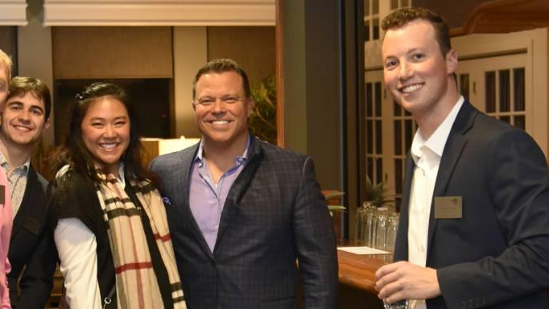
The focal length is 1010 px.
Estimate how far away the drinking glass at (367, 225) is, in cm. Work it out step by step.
Endpoints: (366, 208), (365, 245)
True size ≈ 15.2 cm
Size in pixels = √((366 − 365)² + (245 − 208)²) = 37 px
Distance = focal length × true size / size in pixels = 1010 × 15.2 / 37 = 414.9 cm
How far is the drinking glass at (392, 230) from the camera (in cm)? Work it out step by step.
Endpoints: (392, 212), (387, 251)
True size ≈ 14.9 cm
Size in pixels = √((392 − 387)² + (251 − 212)²) = 39 px
Distance = focal length × true size / size in pixels = 1010 × 14.9 / 39 = 385.9 cm
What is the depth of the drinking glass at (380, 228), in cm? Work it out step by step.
Endpoints: (380, 210), (379, 249)
True size ≈ 15.3 cm
Size in pixels = √((380 − 379)² + (249 − 210)²) = 39 px
Distance = focal length × true size / size in pixels = 1010 × 15.3 / 39 = 396.2 cm
